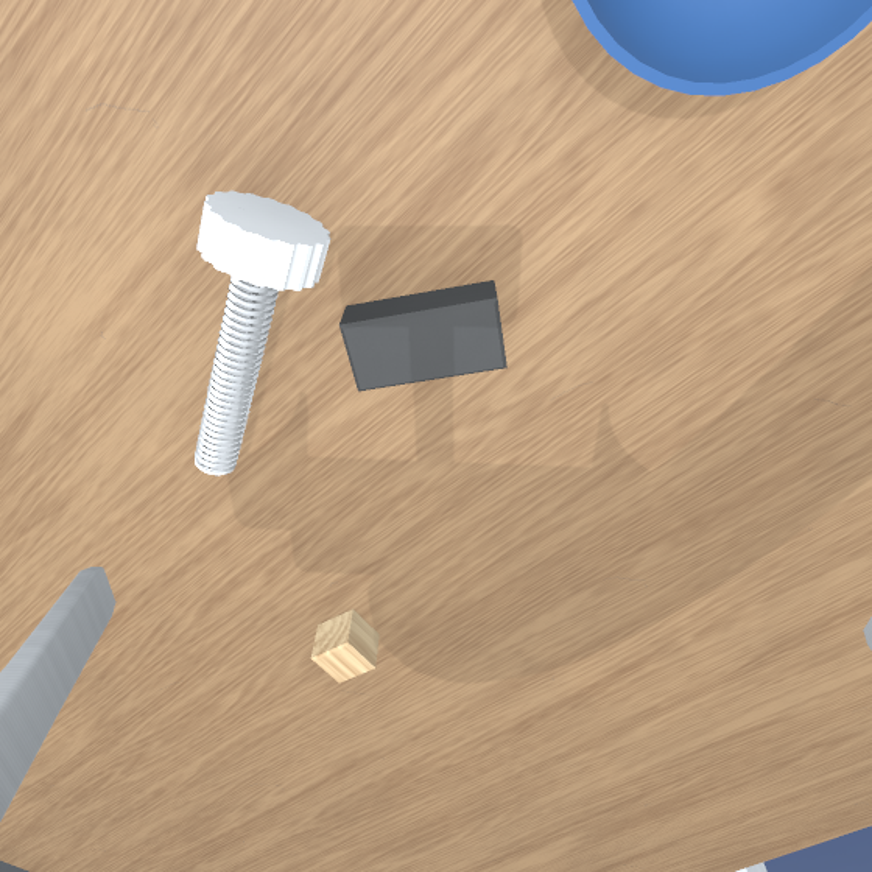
The cube seen at (346, 646) or the block seen at (424, 337): which one is nearer the fingertips?
the block

Determine the left-right offset of the bolt from the fingertips.
left by 6.1 cm

What direction, left or right, puts the gripper in line with point (80, 751)?
left

How far is point (145, 626) laterally from where the fingertips are?
left by 16.1 cm

